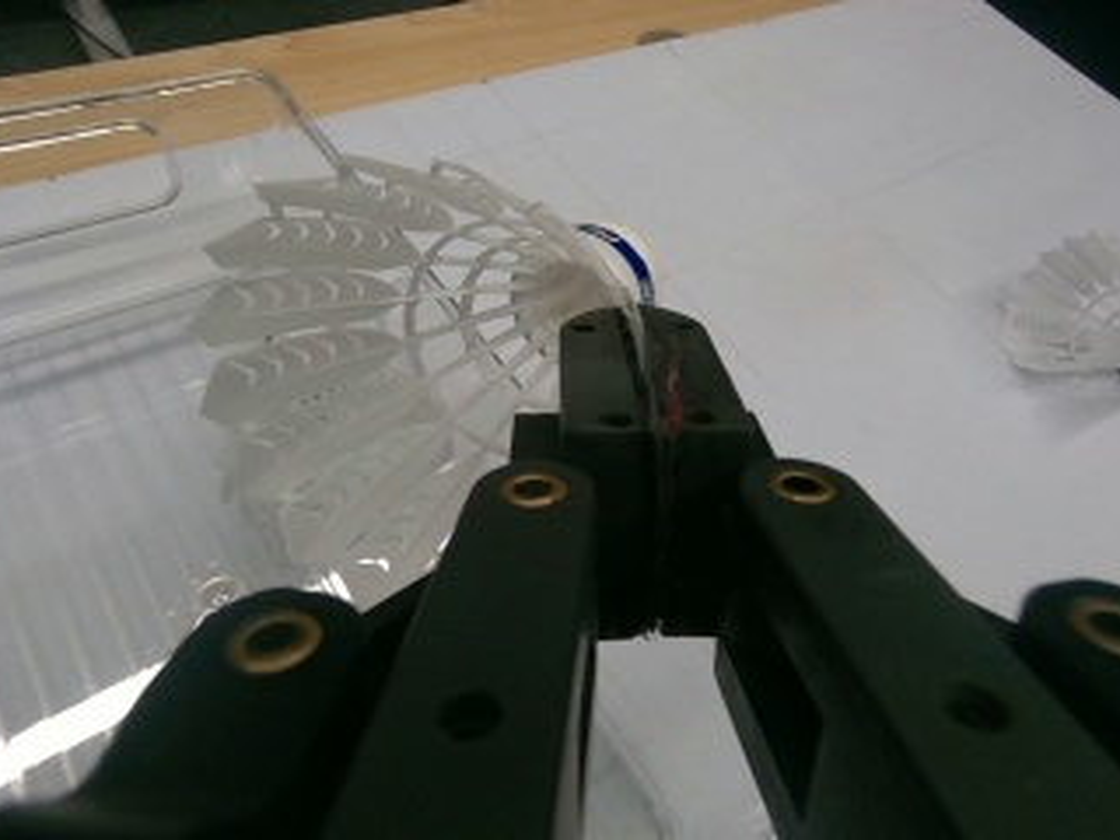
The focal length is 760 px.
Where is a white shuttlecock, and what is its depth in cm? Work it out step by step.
Pixel: (1083, 323)
Opposite edges: (1096, 369), (1105, 240)
Size in the image = sqrt((1105 - 1096)**2 + (369 - 240)**2) = 129 px
True size ~ 5.5 cm
Depth = focal length * true size / size in the image = 760 * 5.5 / 129 = 32.4 cm
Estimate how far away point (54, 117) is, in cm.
32.9
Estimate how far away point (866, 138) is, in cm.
42.5
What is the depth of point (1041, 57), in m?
0.514
